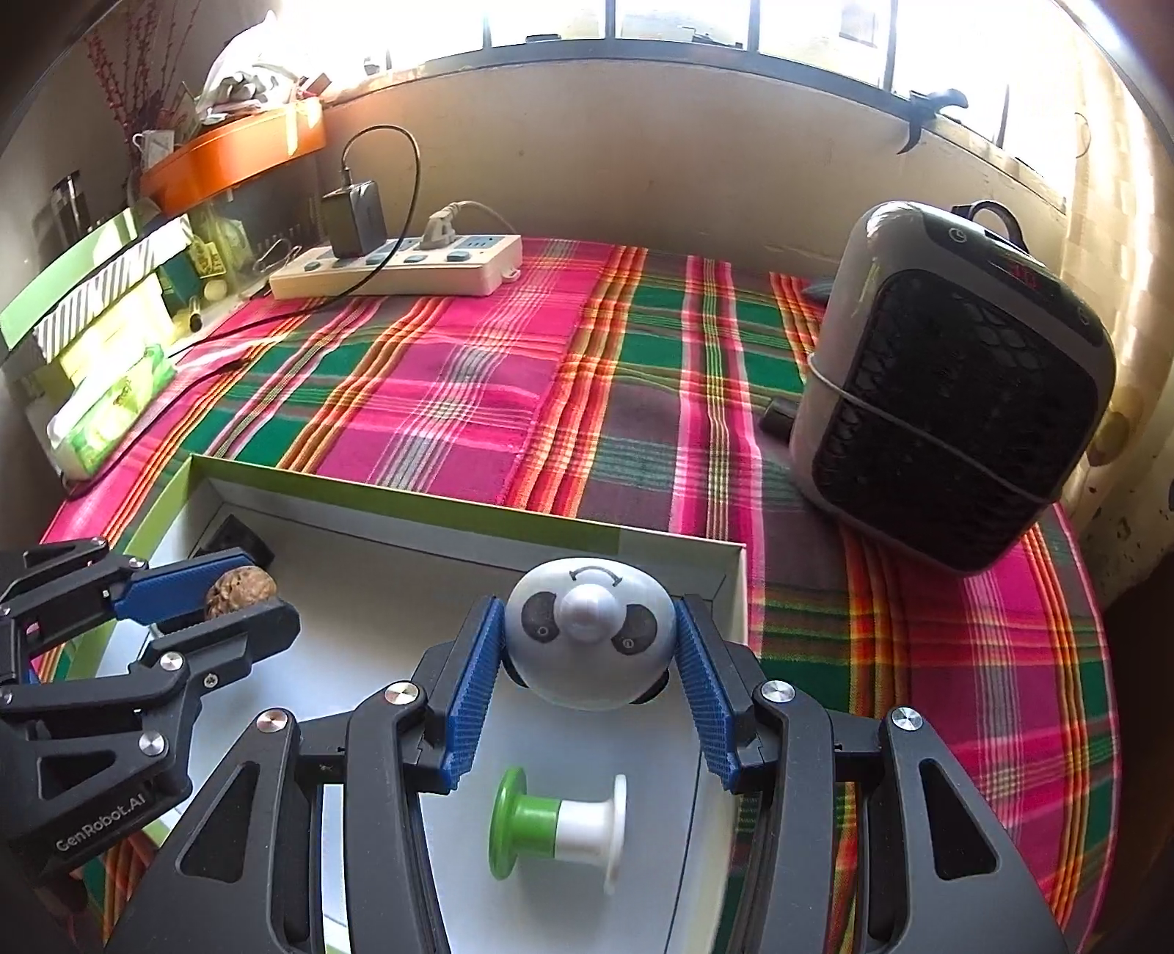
Trimming the image from the top edge downward, which of the power strip at (470, 266) or the green-and-white spool at (585, 833) stays visible longer? the green-and-white spool
If the photo were flipped upside down, which of the white panda-faced toy at (588, 627) or the green-and-white spool at (585, 833) would end up nearer the bottom edge? the white panda-faced toy
